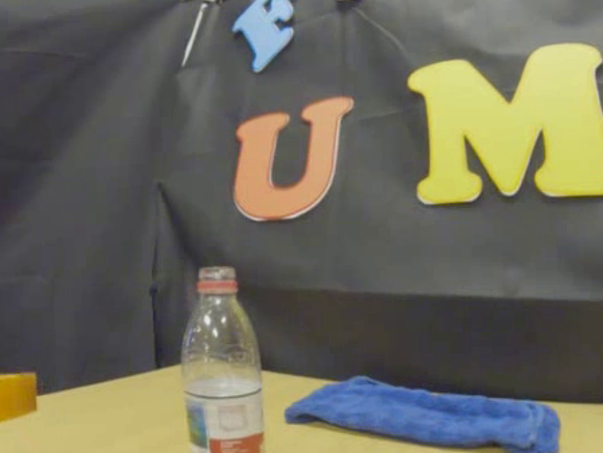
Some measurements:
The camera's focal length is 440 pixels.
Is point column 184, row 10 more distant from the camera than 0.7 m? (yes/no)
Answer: yes
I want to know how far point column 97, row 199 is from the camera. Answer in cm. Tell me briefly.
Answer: Point column 97, row 199 is at a depth of 104.4 cm.
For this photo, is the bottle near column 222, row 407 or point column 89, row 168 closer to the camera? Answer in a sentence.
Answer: Out of the bottle near column 222, row 407 and point column 89, row 168, closest to the camera is the bottle near column 222, row 407.
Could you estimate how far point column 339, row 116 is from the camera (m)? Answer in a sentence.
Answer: The distance from the camera to point column 339, row 116 is 0.834 m.
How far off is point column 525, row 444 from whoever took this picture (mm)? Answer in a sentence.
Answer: The camera sees point column 525, row 444 at a depth of 347 mm.
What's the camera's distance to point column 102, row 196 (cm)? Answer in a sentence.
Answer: Point column 102, row 196 has a depth from the camera of 105.2 cm.
